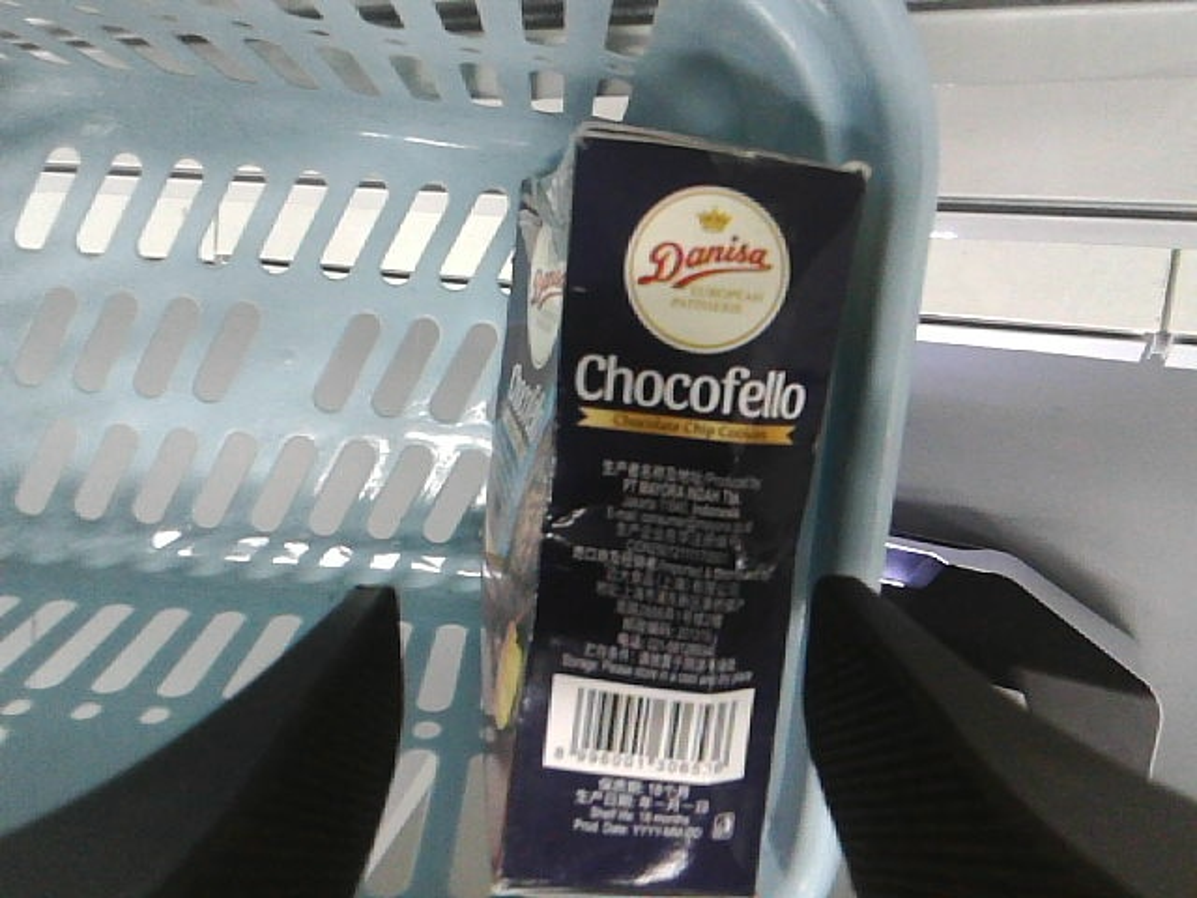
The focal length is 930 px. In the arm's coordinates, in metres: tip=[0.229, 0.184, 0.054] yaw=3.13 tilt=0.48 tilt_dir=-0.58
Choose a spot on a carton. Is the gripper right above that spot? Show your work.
Carton: pixel (679, 289)
Spot straight below the gripper: (634, 623)
Gap right in the picture ≈ 0.004 m
Gap up in the picture ≈ 0.047 m
Picture right, in the arm's axes = (cos(yaw), sin(yaw)) = (cos(3.13), sin(3.13)) = (-1.000, 0.012)
Picture up, in the arm's axes = (-sin(yaw), cos(yaw)) = (-0.012, -1.000)
Move = gap right × picture right + gap up × picture up = 0.004 × (-1.000, 0.012) + 0.047 × (-0.012, -1.000) = (-0.005, -0.047) m
Goal = tip + move = (0.229, 0.184) + (-0.005, -0.047) = (0.224, 0.137) m
Distance to move = √((-0.005)² + (-0.047)²) = 0.047 m
Lined up (within 0.02 m)? 0.047 ≥ 0.02, so no
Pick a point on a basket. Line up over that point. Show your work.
Basket: pixel (259, 195)
Spot straight below the gripper: (634, 623)
Gap right in the picture ≈ -0.158 m
Gap up in the picture ≈ 0.075 m
Picture right, in the arm's axes = (cos(yaw), sin(yaw)) = (cos(3.13), sin(3.13)) = (-1.000, 0.012)
Picture up, in the arm's axes = (-sin(yaw), cos(yaw)) = (-0.012, -1.000)
Move = gap right × picture right + gap up × picture up = -0.158 × (-1.000, 0.012) + 0.075 × (-0.012, -1.000) = (0.157, -0.077) m
Goal = tip + move = (0.229, 0.184) + (0.157, -0.077) = (0.386, 0.107) m
Distance to move = √(0.157² + (-0.077)²) = 0.175 m
Lined up to begin with (within 0.02 m)? 0.175 ≥ 0.02, so no
